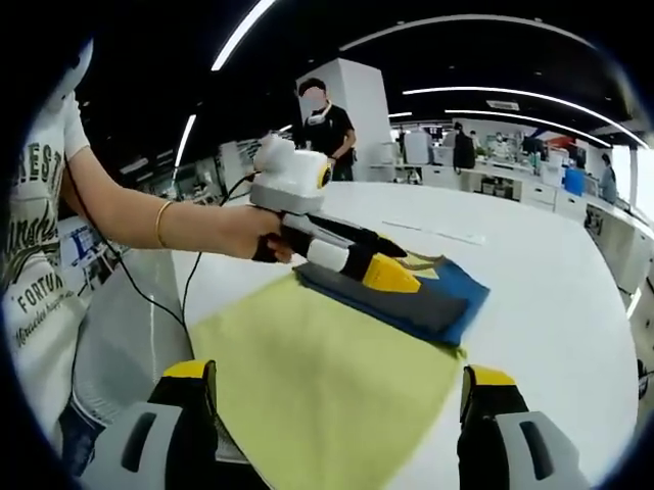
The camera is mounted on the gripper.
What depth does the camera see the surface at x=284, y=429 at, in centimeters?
16.5
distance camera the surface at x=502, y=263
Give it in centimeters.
34.3
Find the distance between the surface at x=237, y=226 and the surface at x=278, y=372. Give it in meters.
0.172
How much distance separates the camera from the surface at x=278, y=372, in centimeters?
22.9
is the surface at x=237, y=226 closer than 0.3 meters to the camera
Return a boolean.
true
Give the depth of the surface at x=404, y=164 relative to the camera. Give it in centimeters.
228.8
